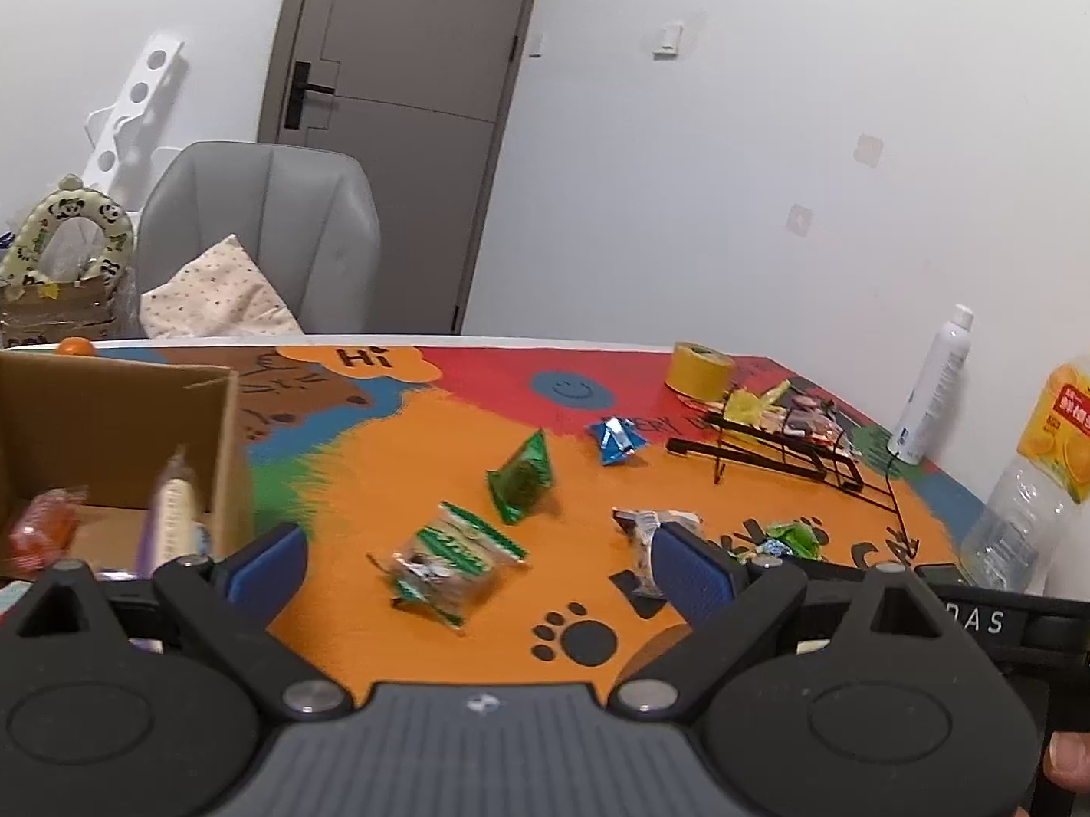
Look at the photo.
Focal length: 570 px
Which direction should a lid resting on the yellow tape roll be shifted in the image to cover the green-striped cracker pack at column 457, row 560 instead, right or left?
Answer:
left
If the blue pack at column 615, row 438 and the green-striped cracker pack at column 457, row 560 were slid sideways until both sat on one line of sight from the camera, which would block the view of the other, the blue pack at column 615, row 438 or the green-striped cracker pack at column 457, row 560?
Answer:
the green-striped cracker pack
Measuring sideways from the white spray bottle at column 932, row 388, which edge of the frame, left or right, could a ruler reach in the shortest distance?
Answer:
right
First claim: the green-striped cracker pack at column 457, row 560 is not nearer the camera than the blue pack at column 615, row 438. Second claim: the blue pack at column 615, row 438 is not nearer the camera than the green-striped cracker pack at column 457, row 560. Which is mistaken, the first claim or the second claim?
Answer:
the first claim
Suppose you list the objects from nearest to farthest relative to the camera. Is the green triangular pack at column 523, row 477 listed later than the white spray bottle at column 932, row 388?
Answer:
no
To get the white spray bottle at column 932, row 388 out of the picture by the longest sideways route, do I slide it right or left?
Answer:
left
